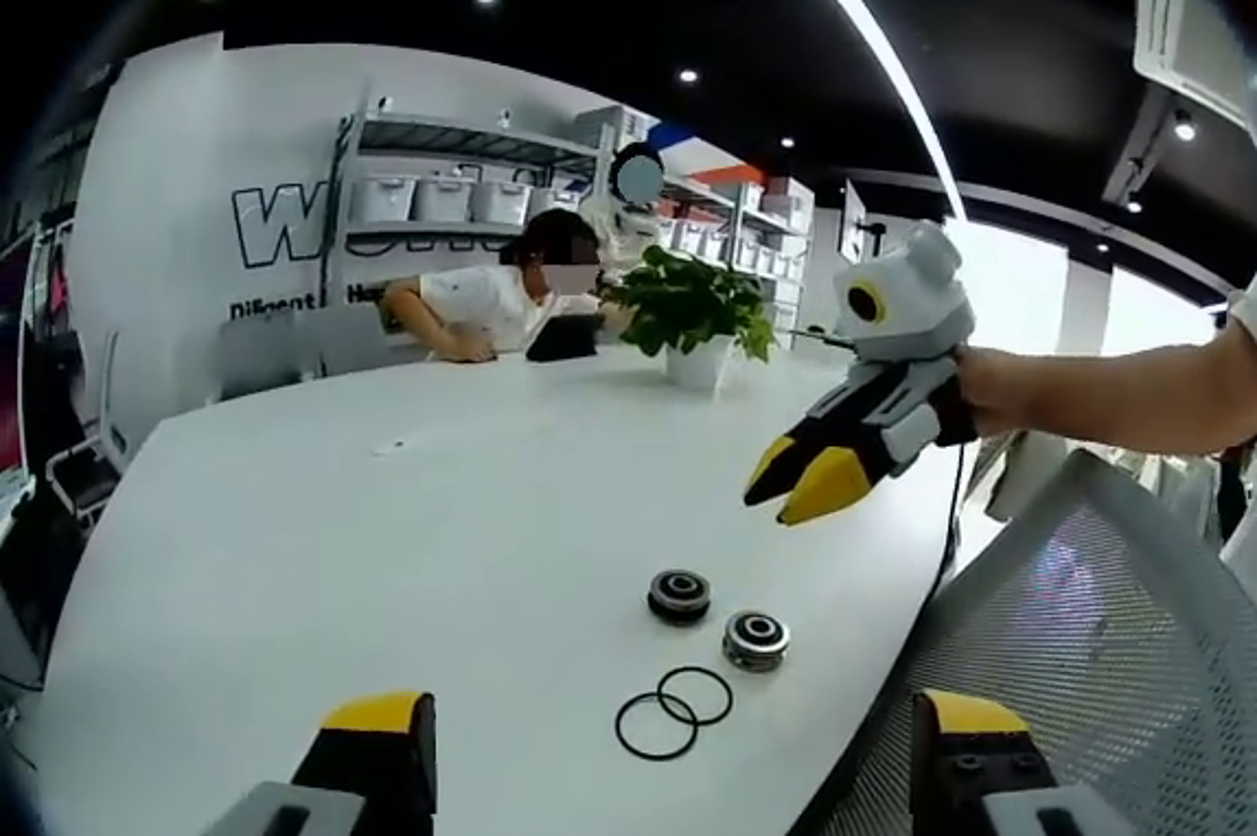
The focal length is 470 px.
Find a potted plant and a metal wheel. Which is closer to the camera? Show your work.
Potted plant: pixel (697, 309), depth ≈ 89.5 cm
Metal wheel: pixel (756, 637), depth ≈ 27.5 cm
Comparison: 27.5 < 89.5
Closer: metal wheel
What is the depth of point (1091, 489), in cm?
23.5
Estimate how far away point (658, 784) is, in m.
0.19
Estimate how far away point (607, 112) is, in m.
2.23
